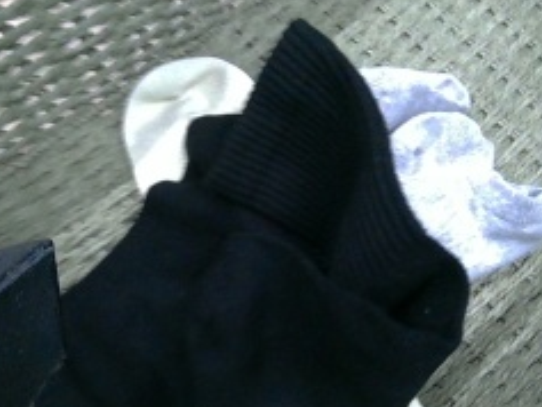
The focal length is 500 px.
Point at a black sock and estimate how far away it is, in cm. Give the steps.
Pixel: (266, 291)
Edge pixels: (145, 205), (410, 401)
Apparent size = √((410 - 145)² + (401 - 205)²) = 330 px
Actual size ≈ 14.0 cm
Distance = focal length · actual size / apparent size = 500 · 14.0 / 330 = 21.2 cm
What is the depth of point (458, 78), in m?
0.274
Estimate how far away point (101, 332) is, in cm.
21.5
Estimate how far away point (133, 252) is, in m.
0.227
